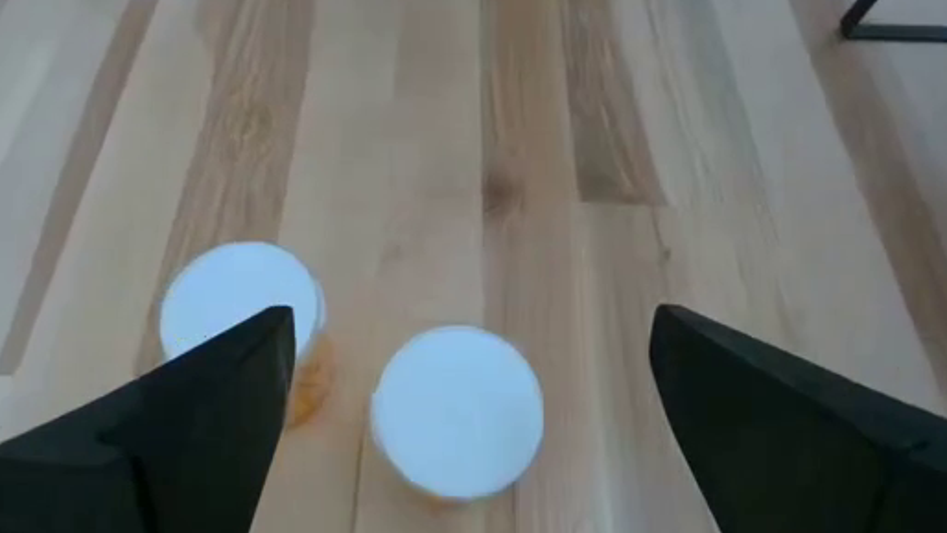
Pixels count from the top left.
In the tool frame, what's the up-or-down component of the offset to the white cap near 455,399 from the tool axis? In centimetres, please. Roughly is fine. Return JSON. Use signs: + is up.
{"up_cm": -4}
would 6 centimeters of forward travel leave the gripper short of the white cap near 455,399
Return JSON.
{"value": false}
